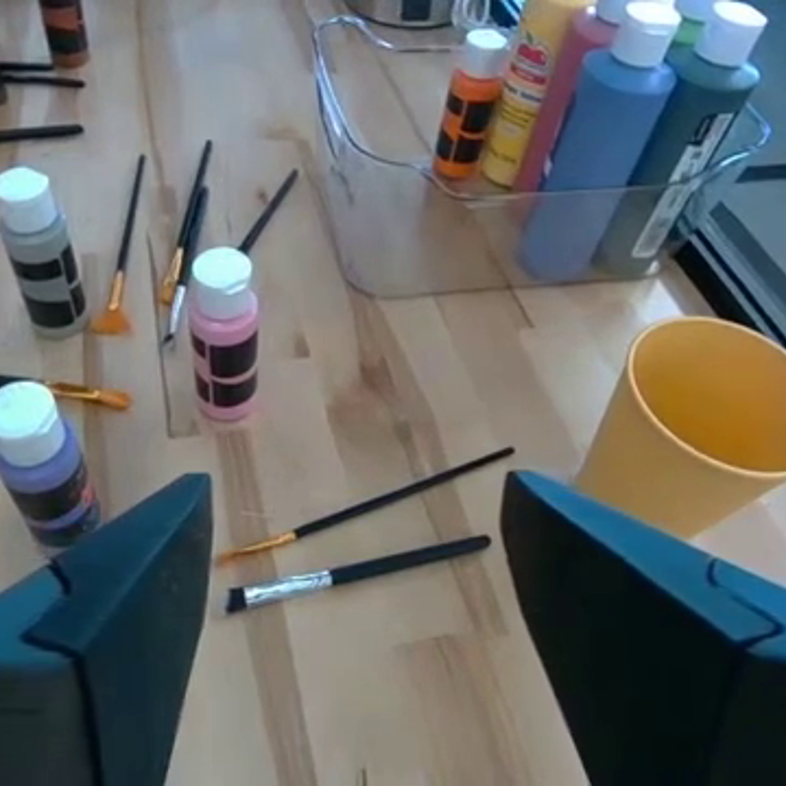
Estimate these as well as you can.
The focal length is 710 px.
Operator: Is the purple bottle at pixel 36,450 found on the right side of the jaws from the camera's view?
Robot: No
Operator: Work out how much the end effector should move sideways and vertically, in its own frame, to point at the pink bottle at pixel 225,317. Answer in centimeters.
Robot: Left: 5 cm, then down: 3 cm
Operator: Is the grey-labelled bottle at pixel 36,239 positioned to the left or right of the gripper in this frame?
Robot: Left
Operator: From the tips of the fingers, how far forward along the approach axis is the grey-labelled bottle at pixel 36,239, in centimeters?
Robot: 27 cm
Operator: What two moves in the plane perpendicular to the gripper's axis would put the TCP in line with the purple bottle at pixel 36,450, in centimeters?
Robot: Left: 11 cm, then down: 6 cm
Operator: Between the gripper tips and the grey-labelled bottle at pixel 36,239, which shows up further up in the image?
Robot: The grey-labelled bottle at pixel 36,239
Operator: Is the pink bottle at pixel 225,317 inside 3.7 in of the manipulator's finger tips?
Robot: No
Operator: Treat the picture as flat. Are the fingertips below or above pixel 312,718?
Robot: Above
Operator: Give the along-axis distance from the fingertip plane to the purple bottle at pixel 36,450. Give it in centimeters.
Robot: 15 cm
